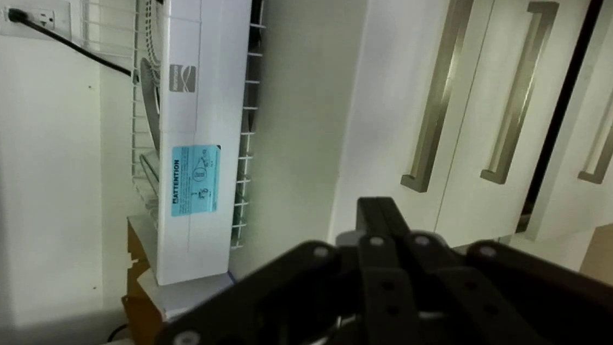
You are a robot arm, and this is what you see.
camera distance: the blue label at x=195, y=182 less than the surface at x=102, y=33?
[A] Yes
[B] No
[A] Yes
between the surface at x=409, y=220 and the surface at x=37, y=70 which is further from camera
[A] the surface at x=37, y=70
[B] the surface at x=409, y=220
[A] the surface at x=37, y=70
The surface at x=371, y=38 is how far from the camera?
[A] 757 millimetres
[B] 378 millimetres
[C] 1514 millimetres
[B] 378 millimetres
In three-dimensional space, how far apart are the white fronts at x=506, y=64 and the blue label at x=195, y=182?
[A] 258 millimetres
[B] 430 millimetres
[B] 430 millimetres
